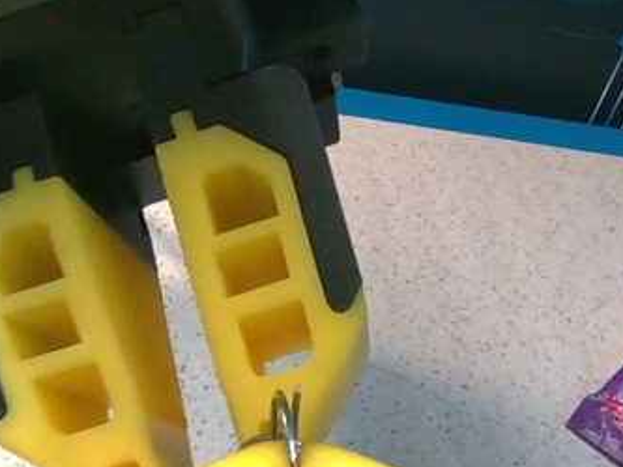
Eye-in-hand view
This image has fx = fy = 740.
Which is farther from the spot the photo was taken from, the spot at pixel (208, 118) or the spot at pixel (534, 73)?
spot at pixel (534, 73)

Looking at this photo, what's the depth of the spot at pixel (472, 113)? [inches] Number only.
29.6

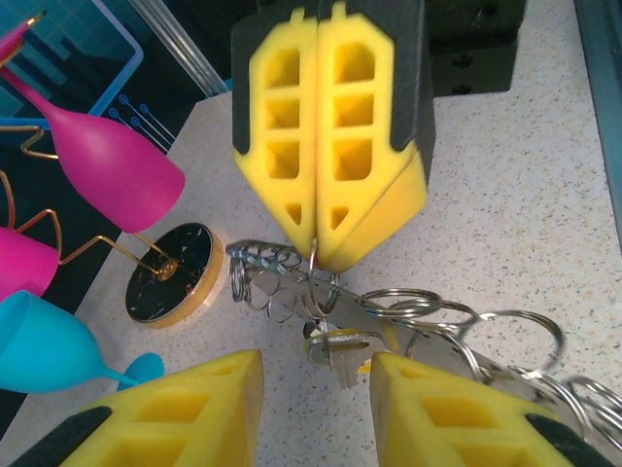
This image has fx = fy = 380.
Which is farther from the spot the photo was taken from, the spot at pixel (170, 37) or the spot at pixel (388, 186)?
spot at pixel (170, 37)

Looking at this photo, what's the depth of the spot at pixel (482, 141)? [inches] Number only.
15.9

